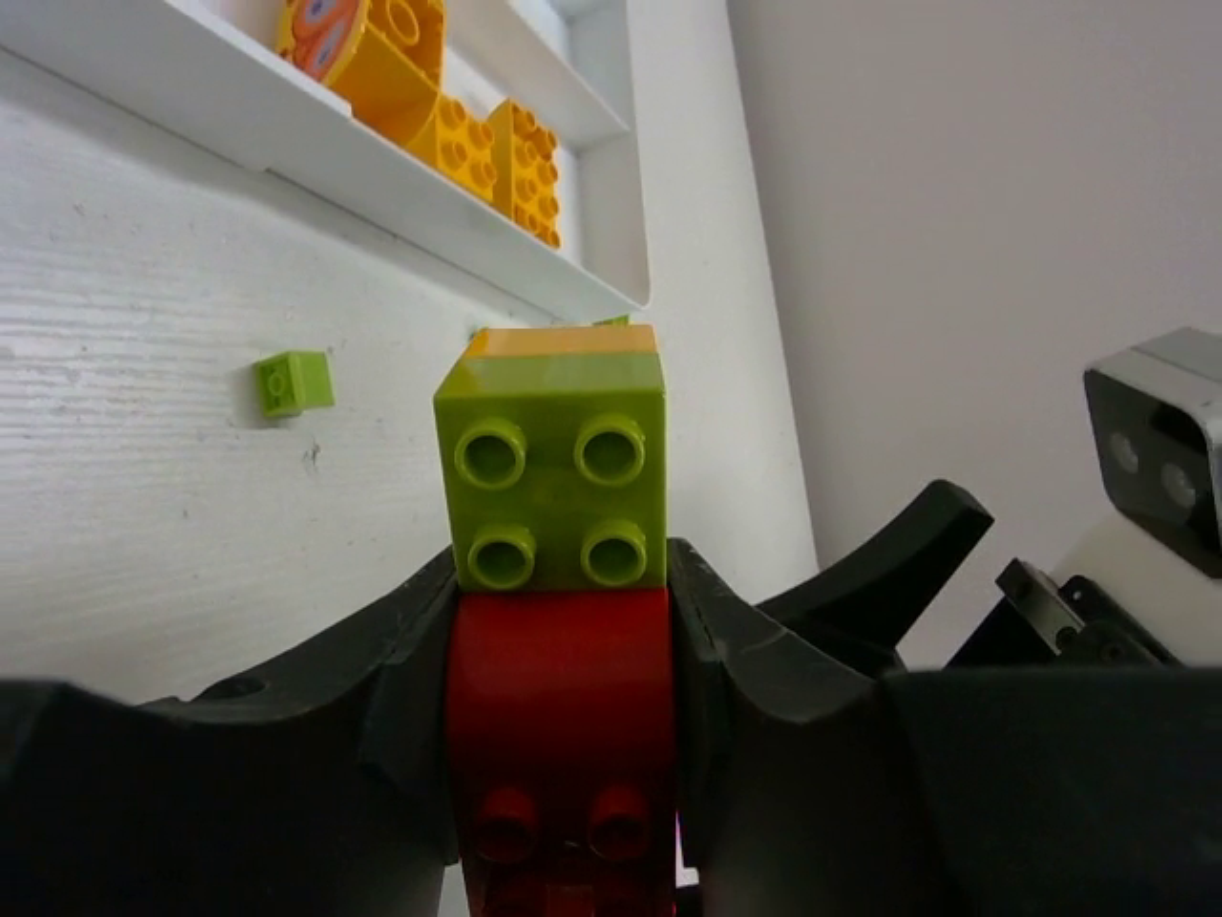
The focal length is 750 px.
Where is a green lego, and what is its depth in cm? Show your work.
Position in the image: (294, 377)
Edge pixels: (259, 389), (329, 376)
Apparent size = √((329 - 259)² + (389 - 376)²) = 71 px
Actual size ≈ 2.0 cm
Depth = focal length · actual size / apparent size = 750 · 2.0 / 71 = 21.1 cm
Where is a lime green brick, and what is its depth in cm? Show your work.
Position in the image: (554, 440)
Edge pixels: (548, 358), (553, 589)
Apparent size = √((553 - 548)² + (589 - 358)²) = 231 px
Actual size ≈ 3.5 cm
Depth = focal length · actual size / apparent size = 750 · 3.5 / 231 = 11.4 cm
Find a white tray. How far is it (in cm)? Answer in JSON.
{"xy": [180, 62], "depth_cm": 17.0}
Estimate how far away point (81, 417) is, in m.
0.169
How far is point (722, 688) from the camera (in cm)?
7.7
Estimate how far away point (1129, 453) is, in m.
0.168
